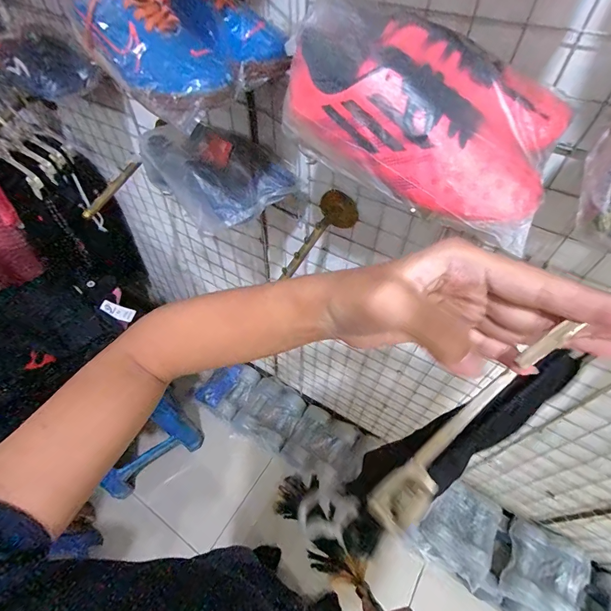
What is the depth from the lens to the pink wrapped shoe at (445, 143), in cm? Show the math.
Edge pixels: (290, 64), (543, 181)
True size across the line of sight ≈ 25.4 cm
Size in the image = √((543 − 290)² + (181 − 64)²) = 279 px
Focal length ≈ 350 px
Distance = focal length × true size ÷ size in the image = 350 × 25.4 ÷ 279 = 31.9 cm
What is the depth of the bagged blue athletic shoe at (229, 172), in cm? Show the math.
Edge pixels: (148, 178), (297, 178)
True size across the line of sight ≈ 23.5 cm
Size in the image = 297 − 148 = 149 px
Distance = focal length × true size ÷ size in the image = 350 × 23.5 ÷ 149 = 55.2 cm
